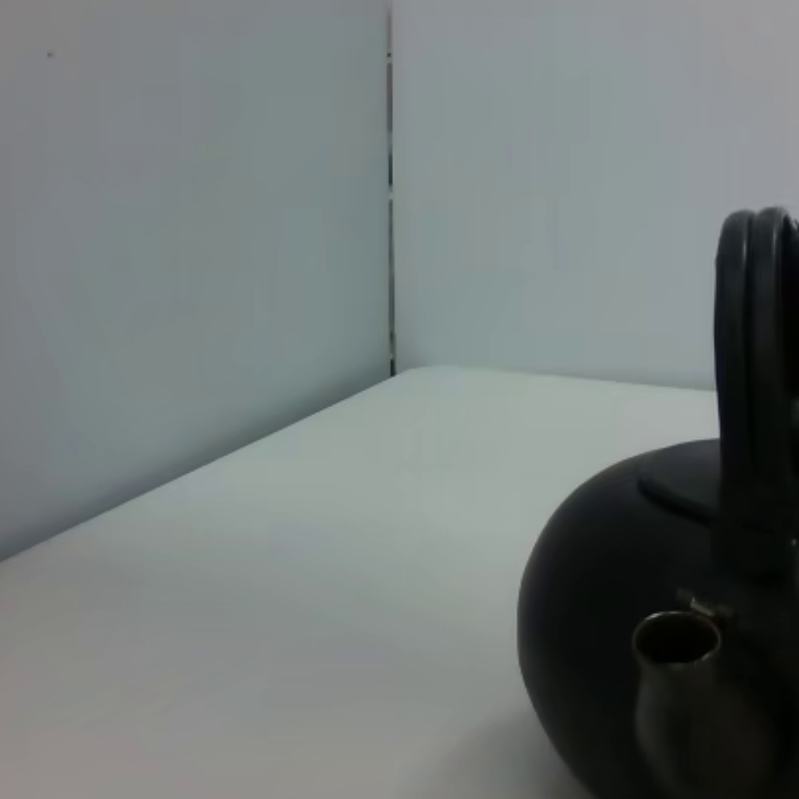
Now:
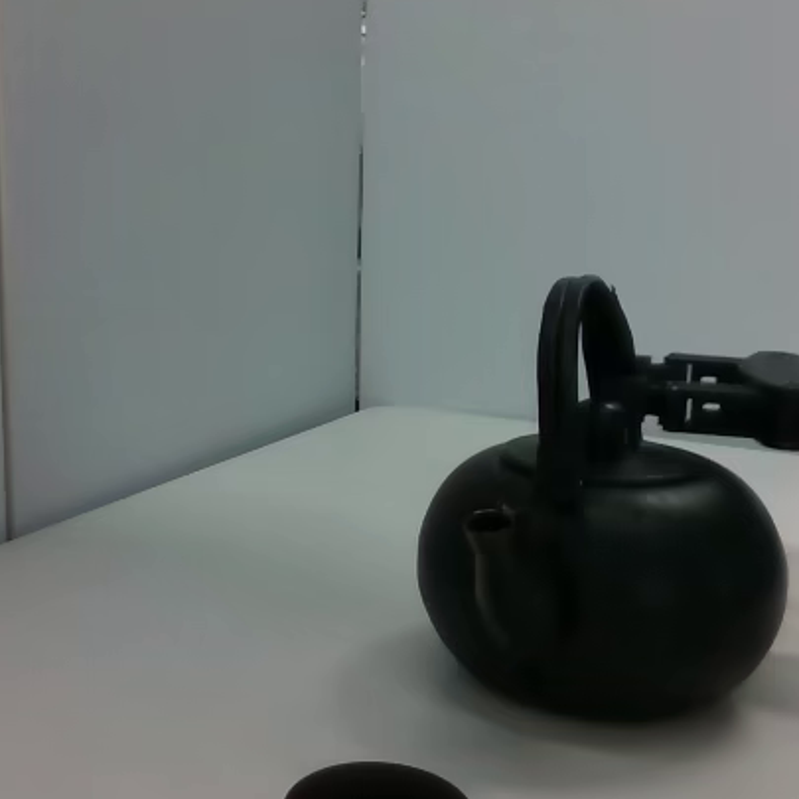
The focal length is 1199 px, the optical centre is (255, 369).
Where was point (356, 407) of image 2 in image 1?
[391, 370]
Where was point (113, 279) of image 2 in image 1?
[85, 233]
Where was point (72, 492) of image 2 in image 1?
[45, 507]
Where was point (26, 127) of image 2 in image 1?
out of view
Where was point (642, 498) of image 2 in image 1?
out of view
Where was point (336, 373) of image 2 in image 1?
[368, 331]
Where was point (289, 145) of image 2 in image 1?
[302, 54]
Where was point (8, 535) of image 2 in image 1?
out of view
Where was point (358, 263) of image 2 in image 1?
[389, 197]
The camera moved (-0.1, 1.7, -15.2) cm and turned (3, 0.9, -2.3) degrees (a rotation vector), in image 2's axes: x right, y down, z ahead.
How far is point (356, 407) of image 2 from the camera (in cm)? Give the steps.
Match in image 1: (391, 370)
Lens distortion: small
Without the rotation = (391, 370) rotated by (-3, -0.9, 2.3) degrees = (371, 438)
Disparity in y = 438 - 407 = 31 px
Pixels from centre = 438 - 369 = 69 px
Depth = (focal length * move down - pixels from centre * move ahead) / disparity = (1199 * 1.7 - 69 * (-15.2)) / 31 = (2038.3 - (-1048.8)) / 31 = 3087.1 / 31 = 99.6 cm
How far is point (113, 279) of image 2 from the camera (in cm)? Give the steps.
Match in image 1: (85, 233)
Lens distortion: small
Without the rotation = (85, 233) rotated by (-3, -0.9, 2.3) degrees = (71, 289)
Disparity in x = 71 - 113 = -42 px
Pixels from centre = 71 - 255 = -184 px
Depth = (focal length * move right - pixels from centre * move ahead) / disparity = (1199 * (-0.1) - (-184) * (-15.2)) / (-42) = (-119.9 - 2796.8) / (-42) = -2916.7 / (-42) = 69.4 cm
